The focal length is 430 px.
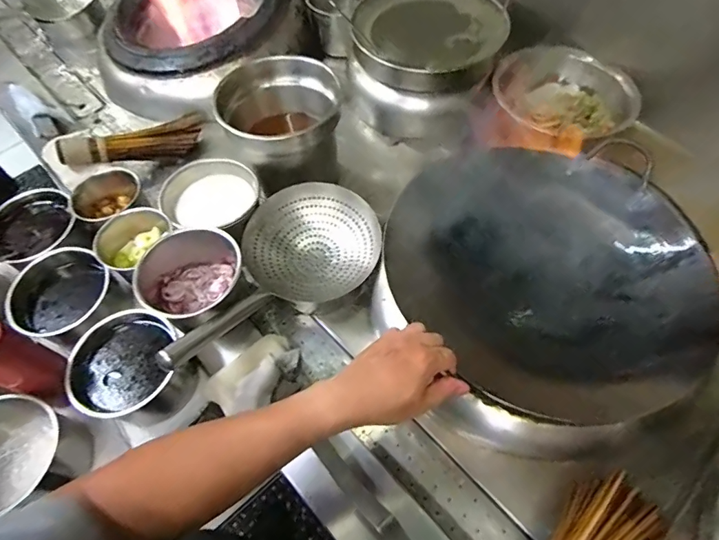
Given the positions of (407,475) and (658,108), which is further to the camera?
(658,108)

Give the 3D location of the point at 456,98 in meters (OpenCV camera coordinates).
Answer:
(0.216, -0.379, 0.960)

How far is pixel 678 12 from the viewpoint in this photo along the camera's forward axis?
918 mm

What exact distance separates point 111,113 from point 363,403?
1.094m

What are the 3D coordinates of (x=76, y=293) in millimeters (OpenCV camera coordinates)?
(-496, 40, 760)

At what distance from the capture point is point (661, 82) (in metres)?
0.958

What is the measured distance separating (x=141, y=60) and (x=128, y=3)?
10.46 inches

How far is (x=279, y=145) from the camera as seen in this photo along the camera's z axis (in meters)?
0.779

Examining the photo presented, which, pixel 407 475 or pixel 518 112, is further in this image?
pixel 518 112

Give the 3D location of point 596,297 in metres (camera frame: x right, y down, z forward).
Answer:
(0.345, 0.040, 0.631)

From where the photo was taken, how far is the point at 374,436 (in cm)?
67.8

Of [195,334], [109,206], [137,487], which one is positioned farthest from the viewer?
[109,206]

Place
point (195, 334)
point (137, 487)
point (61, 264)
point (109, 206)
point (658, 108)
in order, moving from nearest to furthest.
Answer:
point (137, 487) < point (195, 334) < point (61, 264) < point (109, 206) < point (658, 108)

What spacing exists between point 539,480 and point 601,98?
83.1 centimetres

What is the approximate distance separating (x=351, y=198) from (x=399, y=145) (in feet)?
0.933

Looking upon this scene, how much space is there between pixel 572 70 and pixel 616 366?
760 mm

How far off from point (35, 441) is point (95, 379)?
0.126 m

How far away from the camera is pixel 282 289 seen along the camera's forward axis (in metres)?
0.773

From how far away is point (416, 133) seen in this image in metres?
1.013

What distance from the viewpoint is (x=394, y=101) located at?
1033mm

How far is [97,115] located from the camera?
3.652ft

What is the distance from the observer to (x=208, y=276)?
0.779 meters

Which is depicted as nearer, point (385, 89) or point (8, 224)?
point (8, 224)
